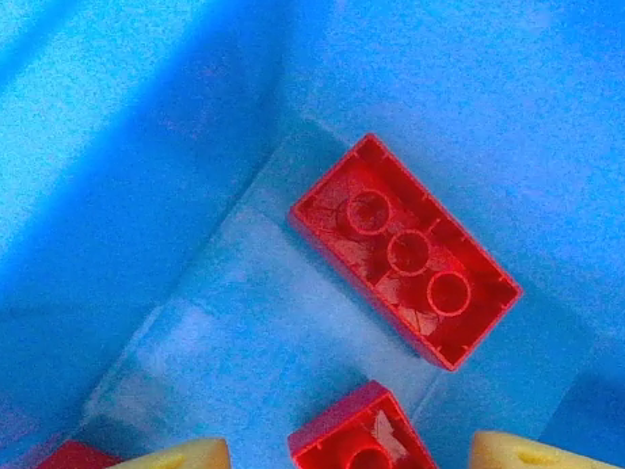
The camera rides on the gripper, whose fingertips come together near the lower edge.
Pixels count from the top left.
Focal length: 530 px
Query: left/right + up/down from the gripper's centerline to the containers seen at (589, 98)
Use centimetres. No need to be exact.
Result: Right by 4 cm, up by 6 cm.
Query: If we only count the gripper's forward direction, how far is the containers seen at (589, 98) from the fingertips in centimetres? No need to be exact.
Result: About 2 cm.
